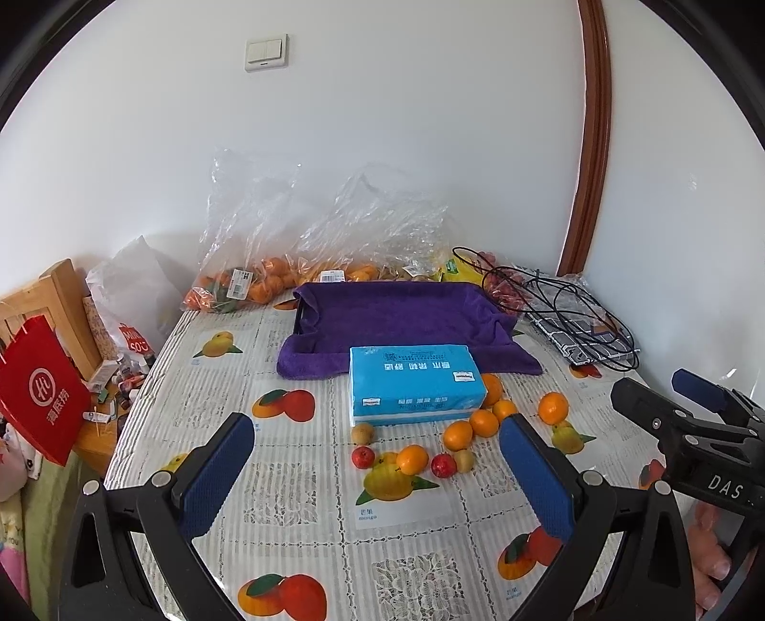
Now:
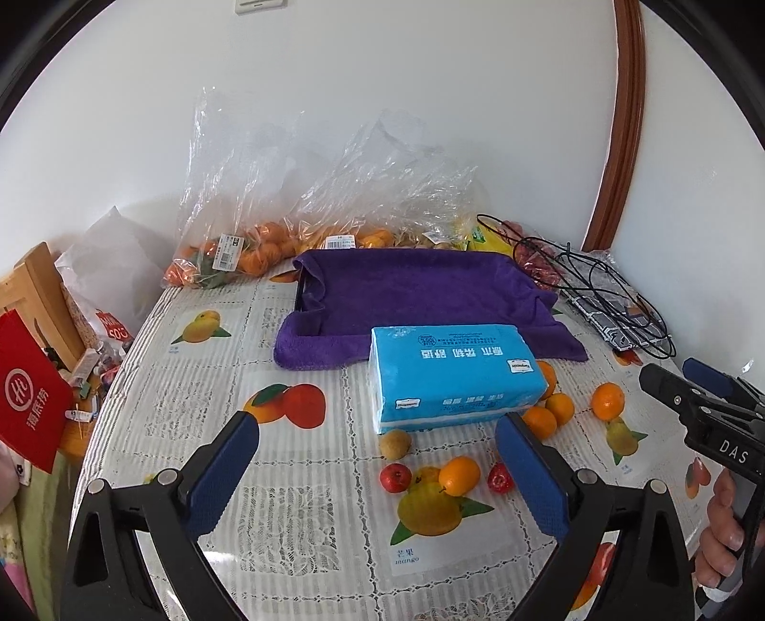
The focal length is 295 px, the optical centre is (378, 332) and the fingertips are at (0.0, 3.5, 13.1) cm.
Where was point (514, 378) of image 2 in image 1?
[457, 385]
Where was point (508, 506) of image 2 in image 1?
[451, 485]
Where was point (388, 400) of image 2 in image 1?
[357, 399]
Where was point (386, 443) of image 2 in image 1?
[357, 431]
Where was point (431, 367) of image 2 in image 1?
[391, 376]
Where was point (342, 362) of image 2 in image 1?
[329, 373]
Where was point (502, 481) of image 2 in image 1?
[447, 465]
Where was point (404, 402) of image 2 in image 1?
[369, 401]
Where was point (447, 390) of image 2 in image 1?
[402, 393]
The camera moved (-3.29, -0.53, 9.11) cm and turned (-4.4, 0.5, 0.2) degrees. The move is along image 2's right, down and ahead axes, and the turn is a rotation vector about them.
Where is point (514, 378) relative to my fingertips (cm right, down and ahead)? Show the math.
Match in image 1: (457, 385)
Lens distortion: too large to triangulate
Depth: about 23.6 cm
Right of the camera: about 11.8 cm
Down from the camera: about 4.0 cm
From the fingertips = (right, down, depth) - fingertips = (11.8, 4.0, 23.6) - (0.0, 3.5, 13.1) = (11.8, 0.5, 10.5) cm
Would the fingertips close on that exact spot? no
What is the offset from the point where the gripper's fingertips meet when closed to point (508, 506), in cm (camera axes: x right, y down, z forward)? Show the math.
Match in image 1: (451, 485)
Lens distortion: too large to triangulate
Depth: about 19.8 cm
Right of the camera: about 10.9 cm
Down from the camera: about 14.7 cm
From the fingertips = (right, down, depth) - fingertips = (10.9, 14.7, 19.8) - (0.0, 3.5, 13.1) = (10.9, 11.2, 6.7) cm
Would the fingertips close on that exact spot? no
